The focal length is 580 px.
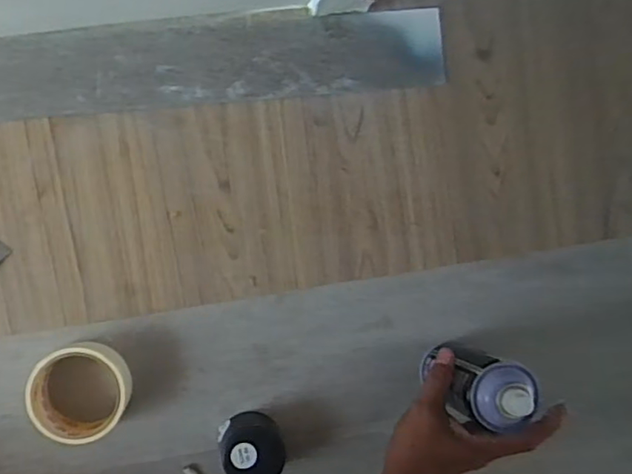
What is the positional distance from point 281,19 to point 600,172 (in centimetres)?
38.7

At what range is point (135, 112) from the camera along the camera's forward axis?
0.586 m

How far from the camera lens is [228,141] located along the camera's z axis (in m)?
0.604

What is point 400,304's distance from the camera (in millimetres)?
636

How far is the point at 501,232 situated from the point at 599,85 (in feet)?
0.628

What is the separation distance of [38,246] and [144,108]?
0.576ft

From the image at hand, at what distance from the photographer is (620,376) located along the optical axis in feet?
2.754

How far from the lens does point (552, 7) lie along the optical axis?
2.161 feet

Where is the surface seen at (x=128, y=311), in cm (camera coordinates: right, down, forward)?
(-19.4, 7.7, 57.7)

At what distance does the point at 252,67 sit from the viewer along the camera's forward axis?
61.1 cm

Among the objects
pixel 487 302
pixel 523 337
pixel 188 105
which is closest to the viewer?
pixel 188 105

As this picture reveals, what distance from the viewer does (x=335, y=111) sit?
625mm

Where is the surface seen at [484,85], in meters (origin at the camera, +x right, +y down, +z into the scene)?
(0.179, -0.160, 0.655)

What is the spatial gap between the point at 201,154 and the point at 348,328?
239 millimetres

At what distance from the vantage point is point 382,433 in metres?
0.609

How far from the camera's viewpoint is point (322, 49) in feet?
2.044

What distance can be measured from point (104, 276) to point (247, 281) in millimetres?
147

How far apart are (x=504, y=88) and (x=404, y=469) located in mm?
413

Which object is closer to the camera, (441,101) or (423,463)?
(423,463)

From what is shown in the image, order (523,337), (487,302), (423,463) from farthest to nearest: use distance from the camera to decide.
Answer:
1. (523,337)
2. (487,302)
3. (423,463)

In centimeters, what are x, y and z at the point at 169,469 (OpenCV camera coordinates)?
(-15.5, 24.6, 57.9)

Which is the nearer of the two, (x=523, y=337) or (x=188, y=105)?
(x=188, y=105)
